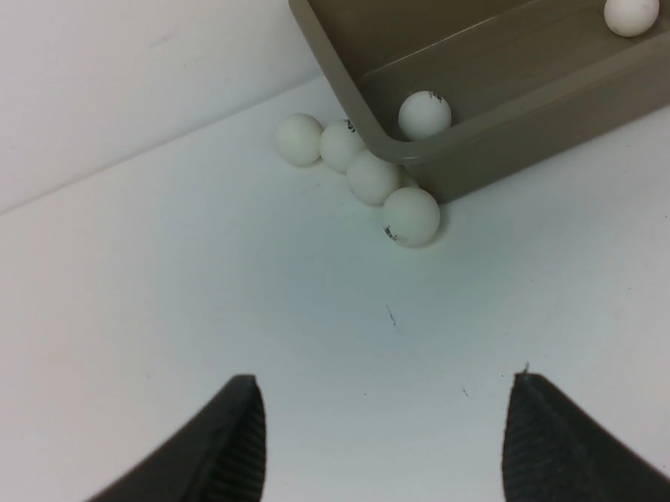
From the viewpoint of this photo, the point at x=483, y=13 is 56 centimetres away.
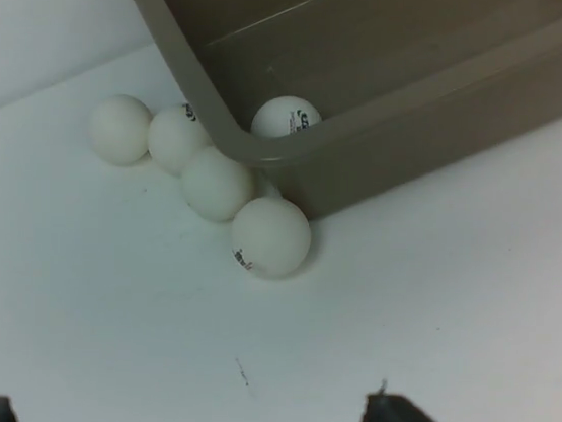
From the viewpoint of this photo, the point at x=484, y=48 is 54 centimetres away.
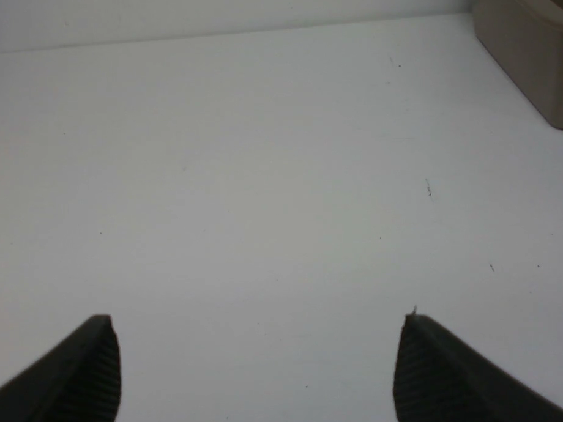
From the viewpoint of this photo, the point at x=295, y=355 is 27 centimetres away.
